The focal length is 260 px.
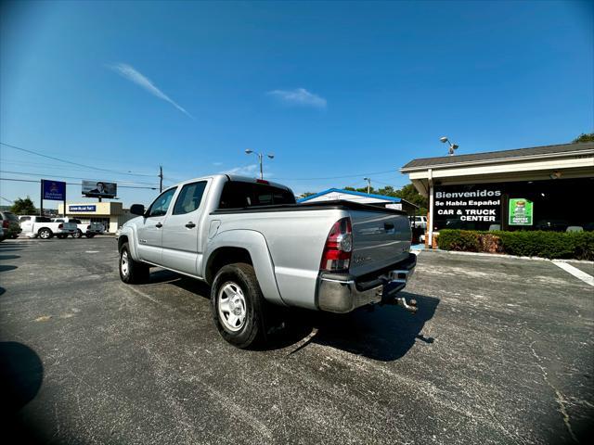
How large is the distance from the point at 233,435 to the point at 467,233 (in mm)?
13740

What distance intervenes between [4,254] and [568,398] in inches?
636

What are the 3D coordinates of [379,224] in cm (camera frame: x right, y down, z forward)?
(86, 2, 278)

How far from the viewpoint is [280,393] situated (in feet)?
7.03

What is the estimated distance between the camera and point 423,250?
1321 cm

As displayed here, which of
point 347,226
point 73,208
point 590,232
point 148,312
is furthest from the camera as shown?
point 73,208

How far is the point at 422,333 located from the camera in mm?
3426

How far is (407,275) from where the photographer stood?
3.10 metres

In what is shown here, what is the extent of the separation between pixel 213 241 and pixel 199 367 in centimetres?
135

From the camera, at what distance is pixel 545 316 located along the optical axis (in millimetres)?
4191

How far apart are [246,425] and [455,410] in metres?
1.56

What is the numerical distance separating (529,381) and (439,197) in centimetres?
1404

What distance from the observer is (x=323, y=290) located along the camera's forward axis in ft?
7.16

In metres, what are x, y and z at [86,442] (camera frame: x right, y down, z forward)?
(-1.32, 1.39, 1.67)

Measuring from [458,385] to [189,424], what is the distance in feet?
7.27

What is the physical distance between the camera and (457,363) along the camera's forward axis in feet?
8.82

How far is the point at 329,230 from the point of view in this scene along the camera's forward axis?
2195 millimetres

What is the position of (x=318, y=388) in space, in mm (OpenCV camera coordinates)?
(183, 1396, 2217)

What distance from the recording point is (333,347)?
2.99 m

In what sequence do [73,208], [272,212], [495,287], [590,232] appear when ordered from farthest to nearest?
[73,208] > [590,232] > [495,287] > [272,212]

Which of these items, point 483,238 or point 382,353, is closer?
point 382,353

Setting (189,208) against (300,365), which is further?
(189,208)

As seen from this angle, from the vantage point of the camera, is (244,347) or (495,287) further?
(495,287)
